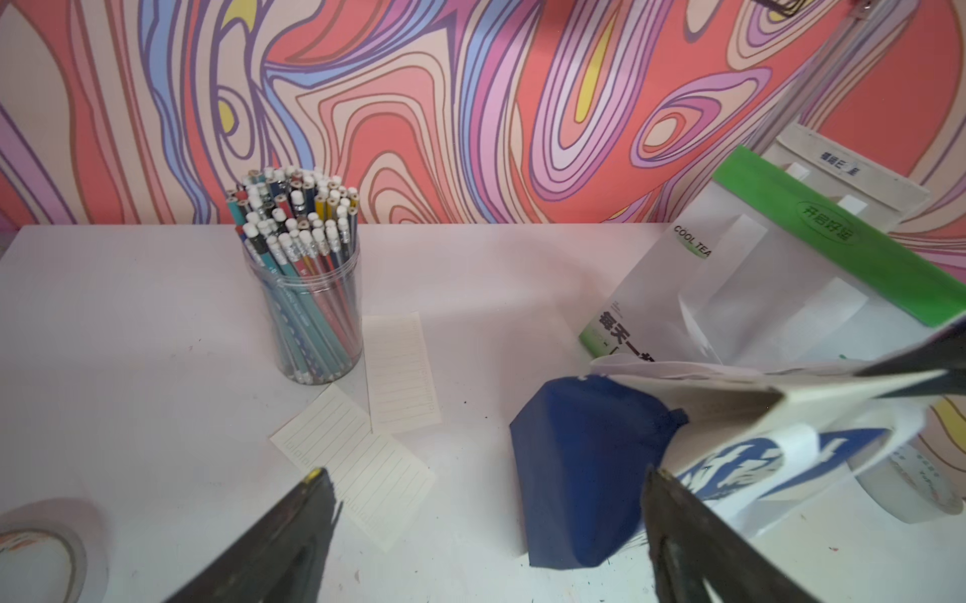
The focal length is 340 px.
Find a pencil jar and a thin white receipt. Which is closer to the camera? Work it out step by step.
Pencil jar: at (310, 285), depth ≈ 25.0 cm
Thin white receipt: at (384, 480), depth ≈ 30.9 cm
Comparison: 25.0 < 30.9
Answer: pencil jar
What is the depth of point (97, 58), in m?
0.310
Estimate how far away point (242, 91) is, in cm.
36.9
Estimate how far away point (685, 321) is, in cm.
36.3
